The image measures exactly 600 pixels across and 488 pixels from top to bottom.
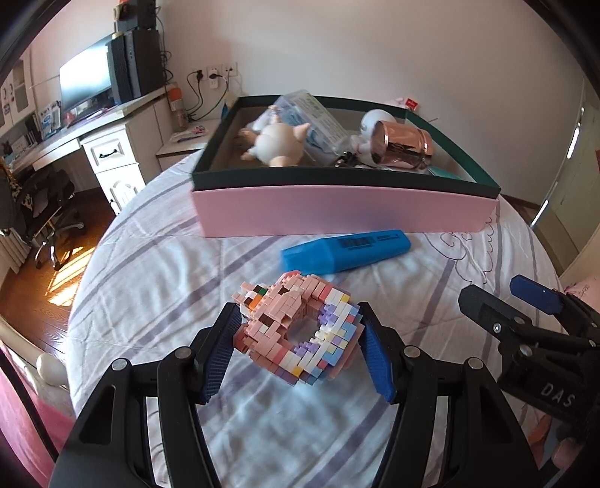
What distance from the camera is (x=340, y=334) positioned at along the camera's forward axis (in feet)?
0.300

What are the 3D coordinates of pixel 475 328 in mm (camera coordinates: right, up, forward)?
(132, -60, 123)

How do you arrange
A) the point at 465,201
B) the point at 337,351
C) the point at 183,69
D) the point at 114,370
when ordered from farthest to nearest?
the point at 183,69 → the point at 465,201 → the point at 337,351 → the point at 114,370

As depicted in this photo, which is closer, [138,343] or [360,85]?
[138,343]

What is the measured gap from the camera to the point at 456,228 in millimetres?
186

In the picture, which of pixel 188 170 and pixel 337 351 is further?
pixel 188 170

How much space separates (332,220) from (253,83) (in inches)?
47.99

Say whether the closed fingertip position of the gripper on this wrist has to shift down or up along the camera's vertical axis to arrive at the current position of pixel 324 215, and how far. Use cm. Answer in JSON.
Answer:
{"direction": "up", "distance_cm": 5.8}

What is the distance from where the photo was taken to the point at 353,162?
0.234 meters

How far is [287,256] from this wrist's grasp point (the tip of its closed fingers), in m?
0.033

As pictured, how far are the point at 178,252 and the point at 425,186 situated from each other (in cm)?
19.3

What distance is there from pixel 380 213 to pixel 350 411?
0.453 ft

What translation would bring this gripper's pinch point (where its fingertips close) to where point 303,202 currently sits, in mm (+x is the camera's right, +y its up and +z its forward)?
(6, 66, 27)

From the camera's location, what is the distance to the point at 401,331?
0.417ft

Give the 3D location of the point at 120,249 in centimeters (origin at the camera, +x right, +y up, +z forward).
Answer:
(-15.1, -0.2, 15.8)

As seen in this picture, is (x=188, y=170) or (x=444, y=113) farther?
(x=444, y=113)

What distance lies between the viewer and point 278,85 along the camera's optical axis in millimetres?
1023

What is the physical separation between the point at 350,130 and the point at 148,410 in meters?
0.408

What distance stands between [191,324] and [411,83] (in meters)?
1.520

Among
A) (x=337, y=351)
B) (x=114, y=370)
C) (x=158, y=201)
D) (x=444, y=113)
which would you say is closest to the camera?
(x=114, y=370)

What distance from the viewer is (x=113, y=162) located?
28.56 inches

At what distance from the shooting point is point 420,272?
0.517ft

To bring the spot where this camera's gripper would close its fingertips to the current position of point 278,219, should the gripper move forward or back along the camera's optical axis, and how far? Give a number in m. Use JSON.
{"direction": "forward", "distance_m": 0.037}

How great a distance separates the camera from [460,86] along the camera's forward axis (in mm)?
925

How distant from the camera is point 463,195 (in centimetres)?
15.6

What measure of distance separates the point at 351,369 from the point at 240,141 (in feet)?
0.821

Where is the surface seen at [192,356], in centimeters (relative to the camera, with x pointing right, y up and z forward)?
(-3.7, -4.0, 7.1)
